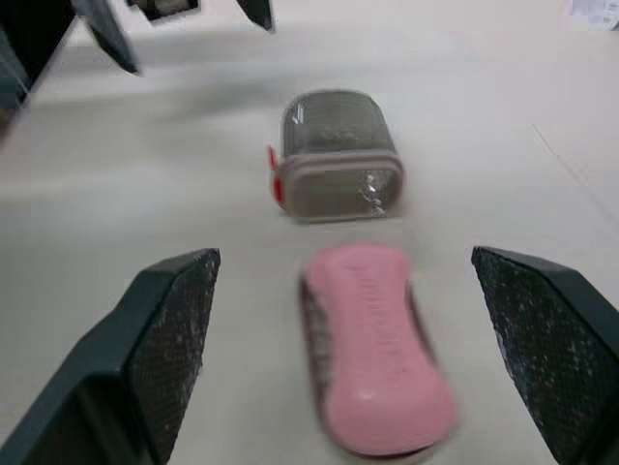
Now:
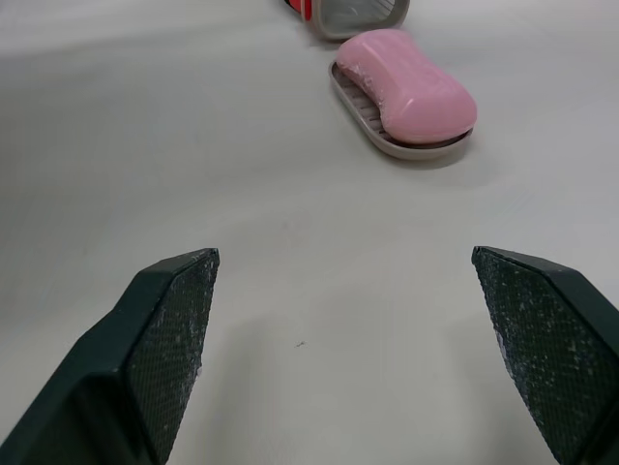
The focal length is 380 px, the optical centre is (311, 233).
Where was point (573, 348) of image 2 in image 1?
on the gripper
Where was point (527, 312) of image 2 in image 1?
on the gripper
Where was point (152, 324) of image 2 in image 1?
on the gripper
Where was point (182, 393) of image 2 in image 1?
on the gripper
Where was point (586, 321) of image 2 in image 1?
on the gripper
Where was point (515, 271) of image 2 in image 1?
on the gripper
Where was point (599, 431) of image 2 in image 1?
on the gripper
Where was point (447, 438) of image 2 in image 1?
out of view
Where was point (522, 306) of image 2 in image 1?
on the gripper
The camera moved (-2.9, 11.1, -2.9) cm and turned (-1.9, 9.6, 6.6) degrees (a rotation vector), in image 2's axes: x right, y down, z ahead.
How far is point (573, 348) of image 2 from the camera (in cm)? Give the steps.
Match in image 1: it moves with the camera, so can't triangulate
Estimated depth ~ 6.4 cm
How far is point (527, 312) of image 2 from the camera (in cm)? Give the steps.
Match in image 1: it moves with the camera, so can't triangulate
Estimated depth ~ 7.8 cm
